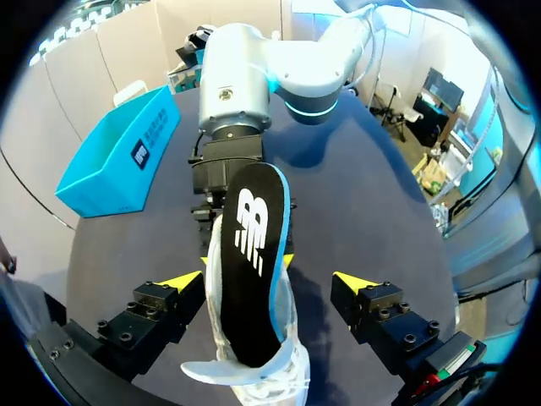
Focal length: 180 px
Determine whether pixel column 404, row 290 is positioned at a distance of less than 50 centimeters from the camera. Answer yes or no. Yes
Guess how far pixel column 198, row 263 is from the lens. Approximately 26 centimeters
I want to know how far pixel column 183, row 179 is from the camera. Approximately 35 centimeters
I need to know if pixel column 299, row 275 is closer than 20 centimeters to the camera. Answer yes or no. No
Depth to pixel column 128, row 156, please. Approximately 27 centimeters
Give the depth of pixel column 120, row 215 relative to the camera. Approximately 32 centimeters
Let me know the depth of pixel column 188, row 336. Approximately 20 centimeters
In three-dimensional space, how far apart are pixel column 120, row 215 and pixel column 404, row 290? Approximately 61 centimeters
